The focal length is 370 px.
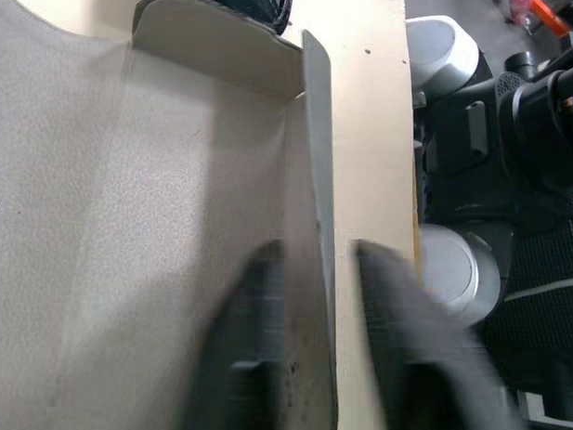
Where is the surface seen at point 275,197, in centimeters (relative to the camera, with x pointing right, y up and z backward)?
(-0.4, 0.6, -12.5)

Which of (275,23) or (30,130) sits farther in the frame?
(275,23)

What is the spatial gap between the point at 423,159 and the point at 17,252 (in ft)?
1.09

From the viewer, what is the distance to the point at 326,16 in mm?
163

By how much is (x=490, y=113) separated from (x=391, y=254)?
246 mm

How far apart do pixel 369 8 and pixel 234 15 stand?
0.333 ft

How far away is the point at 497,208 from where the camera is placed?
0.28m

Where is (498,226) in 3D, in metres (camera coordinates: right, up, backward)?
(0.165, -0.009, -0.281)

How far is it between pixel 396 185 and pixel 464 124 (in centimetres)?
19.0

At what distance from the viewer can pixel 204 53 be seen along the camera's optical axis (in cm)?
11.5

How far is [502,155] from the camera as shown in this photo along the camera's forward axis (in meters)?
0.27

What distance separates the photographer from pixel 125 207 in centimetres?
10.2

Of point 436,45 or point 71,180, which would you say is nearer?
point 71,180

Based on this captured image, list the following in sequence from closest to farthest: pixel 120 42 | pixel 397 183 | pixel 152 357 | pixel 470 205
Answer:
pixel 152 357 < pixel 120 42 < pixel 397 183 < pixel 470 205

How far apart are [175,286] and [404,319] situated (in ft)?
0.21

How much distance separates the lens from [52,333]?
8.6 centimetres

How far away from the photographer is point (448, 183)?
12.25 inches

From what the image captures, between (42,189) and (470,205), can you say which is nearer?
(42,189)

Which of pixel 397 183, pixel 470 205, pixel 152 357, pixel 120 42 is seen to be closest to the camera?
pixel 152 357

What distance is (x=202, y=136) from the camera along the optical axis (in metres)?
0.12

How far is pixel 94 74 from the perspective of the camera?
110 millimetres

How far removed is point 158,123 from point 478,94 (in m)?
0.28

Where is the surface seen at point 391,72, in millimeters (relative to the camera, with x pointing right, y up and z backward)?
(50, 67, -170)
